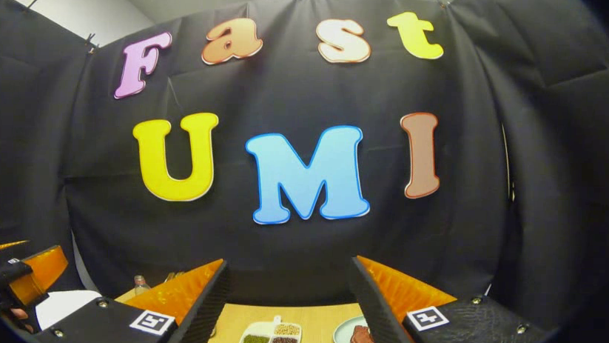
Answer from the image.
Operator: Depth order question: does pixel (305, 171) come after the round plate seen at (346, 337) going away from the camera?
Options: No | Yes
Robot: Yes
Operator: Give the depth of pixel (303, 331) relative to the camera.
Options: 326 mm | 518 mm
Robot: 518 mm
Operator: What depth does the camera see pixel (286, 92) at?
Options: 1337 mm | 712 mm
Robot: 712 mm
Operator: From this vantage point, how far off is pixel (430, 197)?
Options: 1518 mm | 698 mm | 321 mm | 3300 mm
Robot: 698 mm
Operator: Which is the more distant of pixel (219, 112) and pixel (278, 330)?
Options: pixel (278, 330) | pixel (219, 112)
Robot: pixel (219, 112)
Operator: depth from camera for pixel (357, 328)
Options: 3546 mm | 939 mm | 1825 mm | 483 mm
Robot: 483 mm
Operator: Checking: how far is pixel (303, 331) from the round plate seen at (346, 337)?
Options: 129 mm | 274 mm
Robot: 129 mm
